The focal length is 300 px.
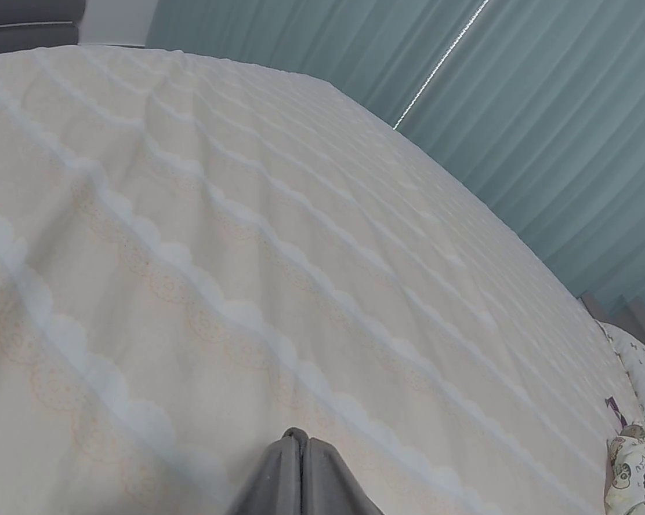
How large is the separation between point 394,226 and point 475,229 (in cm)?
37.9

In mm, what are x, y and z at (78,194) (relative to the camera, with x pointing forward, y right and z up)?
(157, -155, 45)

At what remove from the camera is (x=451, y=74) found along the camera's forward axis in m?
1.186

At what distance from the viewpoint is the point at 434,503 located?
141 mm

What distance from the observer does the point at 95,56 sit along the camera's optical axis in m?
0.326

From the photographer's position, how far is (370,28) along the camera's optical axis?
121.6 cm

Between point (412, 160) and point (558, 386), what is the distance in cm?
62.9

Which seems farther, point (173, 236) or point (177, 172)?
point (177, 172)

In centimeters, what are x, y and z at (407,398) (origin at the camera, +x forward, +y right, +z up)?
(19.0, 6.0, -9.6)

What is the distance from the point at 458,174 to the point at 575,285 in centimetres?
88.8

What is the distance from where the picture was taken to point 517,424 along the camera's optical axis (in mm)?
238

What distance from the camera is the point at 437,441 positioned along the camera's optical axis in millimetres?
176

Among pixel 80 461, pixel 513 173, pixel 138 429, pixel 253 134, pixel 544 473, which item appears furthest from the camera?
pixel 513 173

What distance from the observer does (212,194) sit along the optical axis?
9.00 inches

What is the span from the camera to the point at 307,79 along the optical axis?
955mm

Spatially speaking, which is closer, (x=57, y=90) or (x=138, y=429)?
(x=138, y=429)

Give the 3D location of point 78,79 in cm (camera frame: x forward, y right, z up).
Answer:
(26.3, -27.9, 22.0)

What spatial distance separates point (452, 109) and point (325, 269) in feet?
4.435

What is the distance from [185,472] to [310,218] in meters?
0.226

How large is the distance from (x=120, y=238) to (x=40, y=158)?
105 millimetres

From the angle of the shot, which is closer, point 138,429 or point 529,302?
point 138,429

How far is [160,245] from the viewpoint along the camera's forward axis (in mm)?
169

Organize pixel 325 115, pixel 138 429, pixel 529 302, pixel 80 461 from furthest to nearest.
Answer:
pixel 325 115 > pixel 529 302 > pixel 138 429 > pixel 80 461
